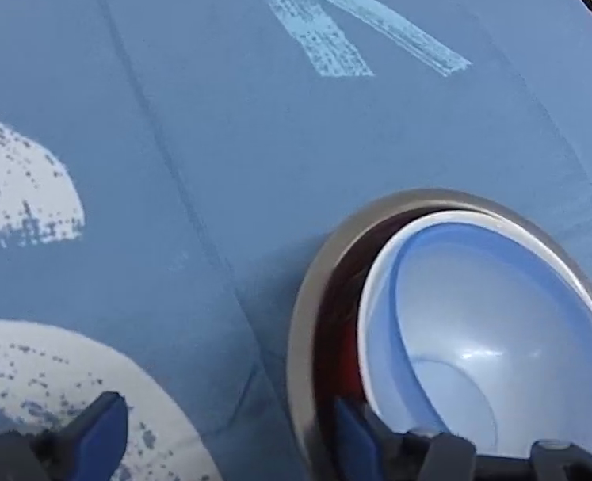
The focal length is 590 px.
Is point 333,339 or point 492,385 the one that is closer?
point 333,339

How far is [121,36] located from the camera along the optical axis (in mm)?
257

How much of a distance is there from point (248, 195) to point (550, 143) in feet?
0.68

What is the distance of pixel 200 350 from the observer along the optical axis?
0.647 ft

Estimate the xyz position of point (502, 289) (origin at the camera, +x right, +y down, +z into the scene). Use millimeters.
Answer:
(70, 16, 193)

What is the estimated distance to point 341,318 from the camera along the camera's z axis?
0.16 metres

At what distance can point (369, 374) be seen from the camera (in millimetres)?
146

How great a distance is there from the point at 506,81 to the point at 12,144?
29.1 cm

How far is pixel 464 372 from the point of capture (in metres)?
0.19

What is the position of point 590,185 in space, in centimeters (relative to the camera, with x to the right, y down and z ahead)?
(18.3, -3.5, 33.3)

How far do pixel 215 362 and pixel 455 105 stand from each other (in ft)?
0.67

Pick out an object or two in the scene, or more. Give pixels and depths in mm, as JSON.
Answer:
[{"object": "light blue bowl", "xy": [506, 337], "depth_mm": 193}, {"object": "steel bowl", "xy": [311, 337], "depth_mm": 154}]

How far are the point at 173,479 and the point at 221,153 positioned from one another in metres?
0.13

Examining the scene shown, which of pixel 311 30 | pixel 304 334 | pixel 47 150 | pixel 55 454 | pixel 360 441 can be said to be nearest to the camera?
pixel 55 454

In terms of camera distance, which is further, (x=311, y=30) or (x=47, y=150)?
(x=311, y=30)

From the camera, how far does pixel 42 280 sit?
0.19 m

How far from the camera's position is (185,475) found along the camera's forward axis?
17.5 centimetres

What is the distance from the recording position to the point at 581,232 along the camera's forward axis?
30.7cm
